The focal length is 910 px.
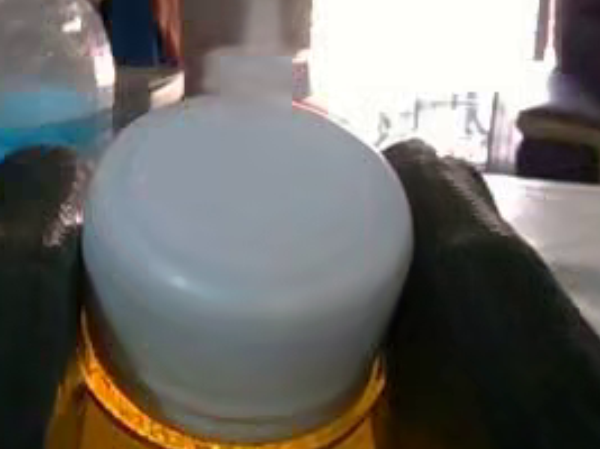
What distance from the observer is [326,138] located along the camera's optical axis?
81 mm

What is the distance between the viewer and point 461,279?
0.072 meters

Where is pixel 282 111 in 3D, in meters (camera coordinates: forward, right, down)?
(0.083, -0.002, -0.010)

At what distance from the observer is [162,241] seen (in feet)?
0.230

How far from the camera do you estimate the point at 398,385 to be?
0.260 ft

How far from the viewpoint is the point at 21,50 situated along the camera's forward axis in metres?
0.283

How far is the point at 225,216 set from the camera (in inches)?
2.86

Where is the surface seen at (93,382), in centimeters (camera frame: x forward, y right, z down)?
(7.7, -1.8, 1.4)

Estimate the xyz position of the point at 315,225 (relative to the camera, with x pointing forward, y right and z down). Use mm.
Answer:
(73, 1, 0)

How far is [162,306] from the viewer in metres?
0.069

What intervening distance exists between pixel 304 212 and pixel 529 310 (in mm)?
18

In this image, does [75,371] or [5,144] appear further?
[5,144]

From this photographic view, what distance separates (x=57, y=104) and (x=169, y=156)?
0.716ft

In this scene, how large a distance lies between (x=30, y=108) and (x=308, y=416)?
222 millimetres

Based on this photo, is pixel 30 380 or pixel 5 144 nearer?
pixel 30 380

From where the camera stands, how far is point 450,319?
0.070 metres

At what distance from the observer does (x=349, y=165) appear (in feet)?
0.260

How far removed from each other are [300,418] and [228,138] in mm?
24

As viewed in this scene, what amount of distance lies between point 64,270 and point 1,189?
1.3 centimetres
